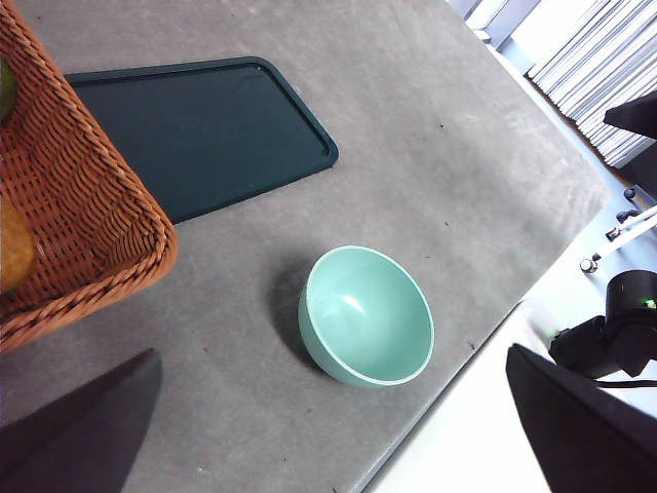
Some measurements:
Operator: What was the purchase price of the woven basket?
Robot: The photo does not indicate its price.
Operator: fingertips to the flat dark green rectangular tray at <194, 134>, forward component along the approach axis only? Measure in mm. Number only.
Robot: 349
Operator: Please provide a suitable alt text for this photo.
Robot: A mint green cup or bowl, a woven basket and a flat dark tray rest on a grey surface, viewed from above.
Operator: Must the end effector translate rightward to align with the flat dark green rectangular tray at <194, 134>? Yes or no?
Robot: no
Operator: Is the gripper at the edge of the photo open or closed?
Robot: The gripper appears to be open, as its dark fingers are spread apart.
